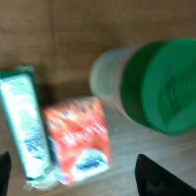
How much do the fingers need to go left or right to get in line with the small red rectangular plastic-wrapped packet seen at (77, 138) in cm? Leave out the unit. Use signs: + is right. +0.4
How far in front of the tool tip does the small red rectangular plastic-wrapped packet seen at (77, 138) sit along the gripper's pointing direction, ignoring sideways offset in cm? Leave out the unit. 5.3
